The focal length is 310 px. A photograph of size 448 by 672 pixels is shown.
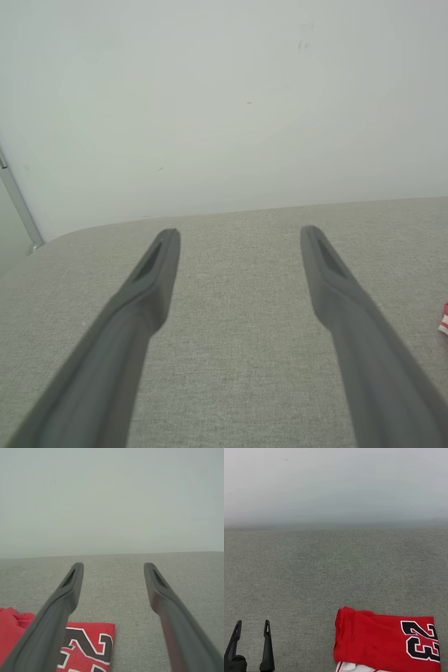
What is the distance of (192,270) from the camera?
370 mm

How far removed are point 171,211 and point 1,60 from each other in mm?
448

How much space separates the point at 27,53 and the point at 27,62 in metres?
0.016

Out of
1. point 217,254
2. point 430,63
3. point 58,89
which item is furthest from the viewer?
point 58,89

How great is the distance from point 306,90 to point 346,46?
106 mm

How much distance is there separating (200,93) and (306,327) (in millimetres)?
500

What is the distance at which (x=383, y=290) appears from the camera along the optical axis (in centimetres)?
28.6

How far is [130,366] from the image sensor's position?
0.073m

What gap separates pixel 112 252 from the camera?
0.455m

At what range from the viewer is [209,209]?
0.718 metres

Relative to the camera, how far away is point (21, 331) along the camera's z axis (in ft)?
1.095

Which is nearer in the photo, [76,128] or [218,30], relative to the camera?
[218,30]

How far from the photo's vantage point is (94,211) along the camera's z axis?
0.766 meters

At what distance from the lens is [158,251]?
0.098 m

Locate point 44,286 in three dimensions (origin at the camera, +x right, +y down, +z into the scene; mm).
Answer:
(-224, 78, 405)

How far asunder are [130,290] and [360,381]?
59 mm

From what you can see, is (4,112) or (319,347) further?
(4,112)

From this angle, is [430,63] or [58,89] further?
[58,89]

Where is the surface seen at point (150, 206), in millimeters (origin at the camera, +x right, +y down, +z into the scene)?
(-168, -41, 738)

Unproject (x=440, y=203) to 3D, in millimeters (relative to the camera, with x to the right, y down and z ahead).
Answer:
(337, -31, 437)

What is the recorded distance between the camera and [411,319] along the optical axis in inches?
9.89

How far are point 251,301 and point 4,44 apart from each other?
0.692m

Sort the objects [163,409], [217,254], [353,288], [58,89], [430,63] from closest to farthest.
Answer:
[353,288] < [163,409] < [217,254] < [430,63] < [58,89]
